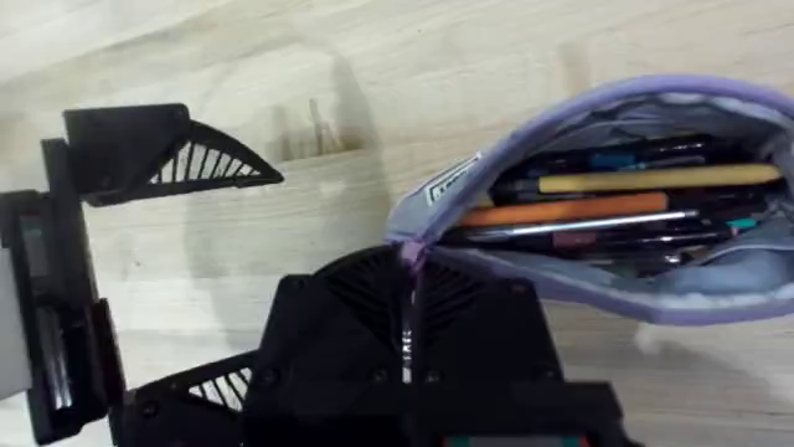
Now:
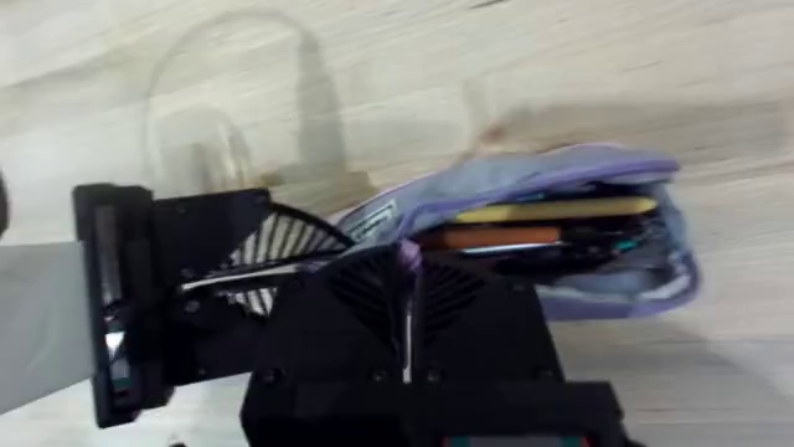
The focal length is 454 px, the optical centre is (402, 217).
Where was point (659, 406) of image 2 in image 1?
[769, 412]
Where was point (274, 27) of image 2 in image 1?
out of view
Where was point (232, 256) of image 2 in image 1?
moved
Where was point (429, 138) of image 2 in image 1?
[520, 103]
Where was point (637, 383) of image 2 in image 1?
[743, 382]
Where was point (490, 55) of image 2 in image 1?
[594, 16]
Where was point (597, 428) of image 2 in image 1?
on the gripper
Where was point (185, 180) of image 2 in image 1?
[263, 142]
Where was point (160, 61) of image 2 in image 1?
[249, 23]
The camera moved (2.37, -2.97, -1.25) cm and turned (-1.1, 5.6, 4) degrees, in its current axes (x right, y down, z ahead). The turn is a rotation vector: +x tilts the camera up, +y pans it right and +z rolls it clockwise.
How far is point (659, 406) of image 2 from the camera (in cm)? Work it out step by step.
Same point in image 1: (769, 412)
Lens distortion: small
Without the rotation = (769, 412) rotated by (1.1, -5.6, -4) degrees = (710, 366)
Shift in x = 710 - 659 = 51 px
Pixels from centre = 710 - 402 = 308 px
Depth = (focal length * move right - pixels from centre * move ahead) / shift = (454 * 2.37 - 308 * (-1.25)) / 51 = (1075.98 - (-385)) / 51 = 1460.98 / 51 = 28.6 cm
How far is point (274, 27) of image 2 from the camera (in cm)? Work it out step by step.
Same point in image 1: out of view, so can't triangulate
Depth by eye ≈ 34.1 cm
